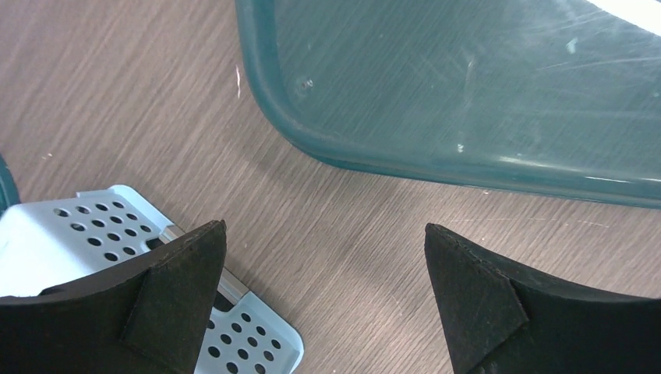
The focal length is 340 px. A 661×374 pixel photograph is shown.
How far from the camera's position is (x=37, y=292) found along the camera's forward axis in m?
0.191

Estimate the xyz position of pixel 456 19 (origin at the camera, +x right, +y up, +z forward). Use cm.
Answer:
(9.0, 12.2, 23.9)

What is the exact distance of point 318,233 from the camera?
0.255 meters

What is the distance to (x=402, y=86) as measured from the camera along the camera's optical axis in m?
0.245

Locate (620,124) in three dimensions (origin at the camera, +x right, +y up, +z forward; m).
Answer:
(0.198, 0.044, 0.227)

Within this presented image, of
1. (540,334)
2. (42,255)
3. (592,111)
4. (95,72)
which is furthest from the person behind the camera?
(95,72)

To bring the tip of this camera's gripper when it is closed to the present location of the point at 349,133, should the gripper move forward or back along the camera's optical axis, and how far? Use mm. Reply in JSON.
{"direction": "forward", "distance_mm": 101}

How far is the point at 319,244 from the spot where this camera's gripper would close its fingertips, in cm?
10.8

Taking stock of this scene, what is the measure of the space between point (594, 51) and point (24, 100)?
1.462 ft

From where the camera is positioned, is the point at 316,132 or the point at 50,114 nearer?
the point at 316,132

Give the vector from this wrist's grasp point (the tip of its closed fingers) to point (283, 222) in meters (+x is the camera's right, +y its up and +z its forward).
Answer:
(-0.033, -0.008, 0.108)

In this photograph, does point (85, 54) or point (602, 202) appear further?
point (85, 54)

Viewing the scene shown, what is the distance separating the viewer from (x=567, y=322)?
60mm

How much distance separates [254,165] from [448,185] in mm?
145

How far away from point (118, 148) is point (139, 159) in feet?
0.069

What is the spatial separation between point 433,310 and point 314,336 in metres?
0.092

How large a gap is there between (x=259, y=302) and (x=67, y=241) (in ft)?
0.430

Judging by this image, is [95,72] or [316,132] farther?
[95,72]

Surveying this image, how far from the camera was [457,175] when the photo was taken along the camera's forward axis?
241 mm

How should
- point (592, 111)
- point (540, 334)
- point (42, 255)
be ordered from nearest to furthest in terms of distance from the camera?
point (540, 334) < point (42, 255) < point (592, 111)

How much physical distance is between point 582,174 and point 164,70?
12.66 inches

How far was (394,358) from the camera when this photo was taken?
249 mm

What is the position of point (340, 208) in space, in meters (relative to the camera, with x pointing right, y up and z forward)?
(0.008, -0.014, 0.252)

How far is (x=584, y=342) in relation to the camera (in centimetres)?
5.7

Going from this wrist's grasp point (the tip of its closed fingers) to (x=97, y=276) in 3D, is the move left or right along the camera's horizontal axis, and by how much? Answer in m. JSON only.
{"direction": "left", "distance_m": 0.057}

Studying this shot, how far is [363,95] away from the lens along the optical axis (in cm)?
24.8

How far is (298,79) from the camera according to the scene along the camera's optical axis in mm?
254
